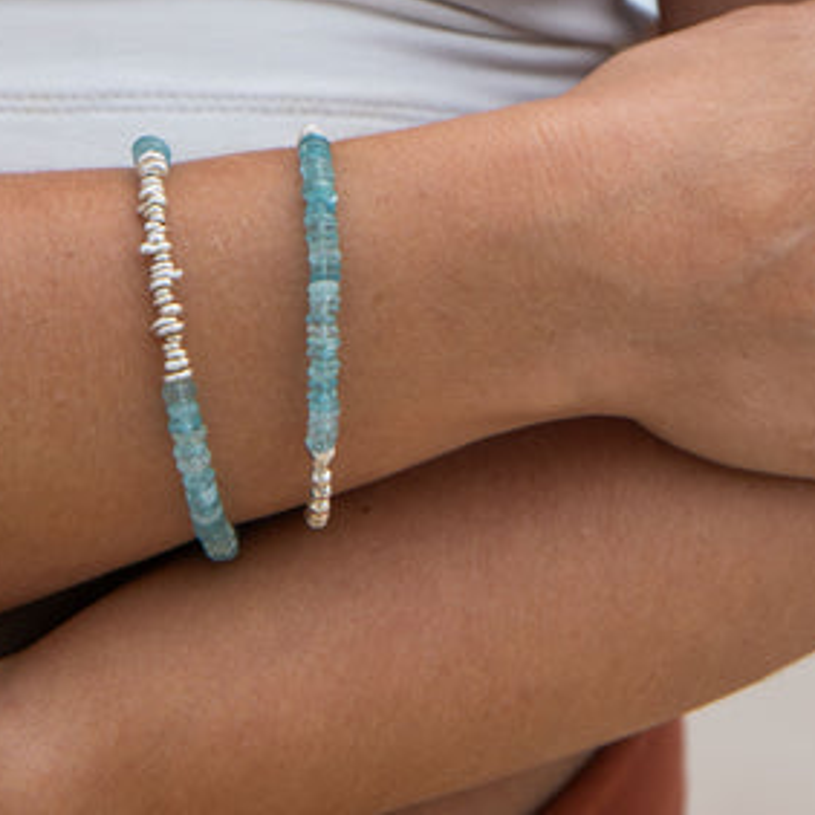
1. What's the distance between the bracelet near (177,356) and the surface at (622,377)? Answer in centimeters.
7.3 centimeters
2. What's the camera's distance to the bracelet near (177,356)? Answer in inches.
17.9 inches
